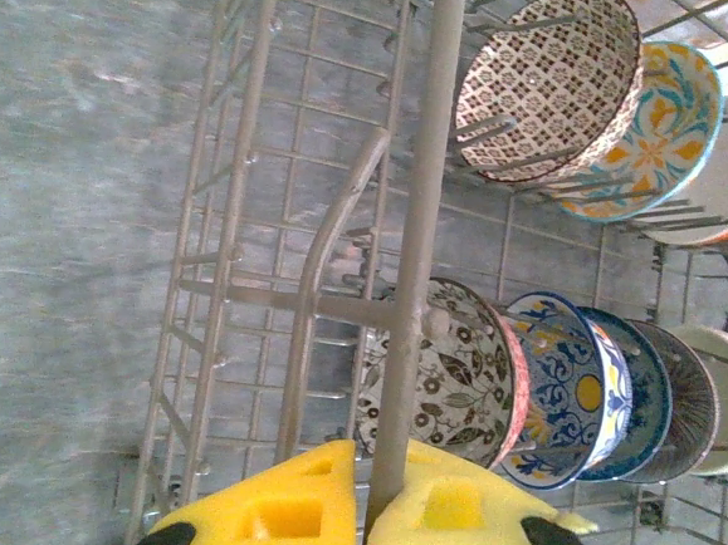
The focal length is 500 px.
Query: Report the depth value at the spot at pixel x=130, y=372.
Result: I'd estimate 26.9 cm.
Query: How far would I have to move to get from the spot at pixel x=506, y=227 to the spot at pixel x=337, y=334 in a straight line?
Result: It's about 15.8 cm.
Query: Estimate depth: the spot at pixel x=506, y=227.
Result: The spot at pixel x=506, y=227 sits about 38.5 cm away.
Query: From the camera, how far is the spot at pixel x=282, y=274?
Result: Depth: 31.4 cm.
